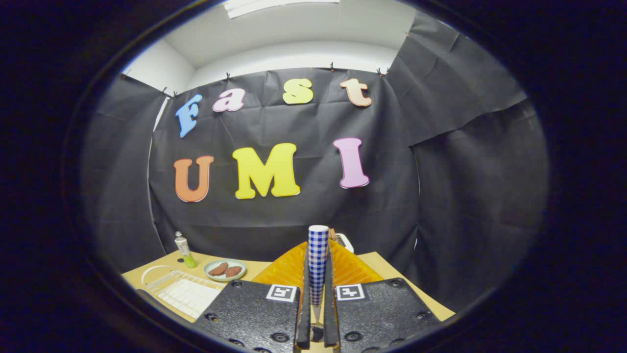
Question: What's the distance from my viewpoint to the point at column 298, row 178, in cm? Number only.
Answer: 81.5

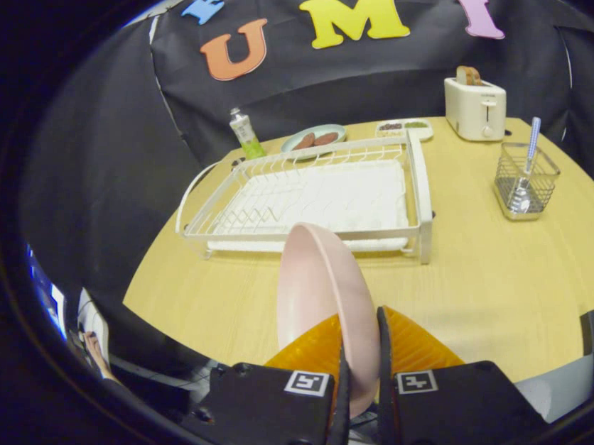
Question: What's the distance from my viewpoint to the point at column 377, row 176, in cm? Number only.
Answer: 42.0

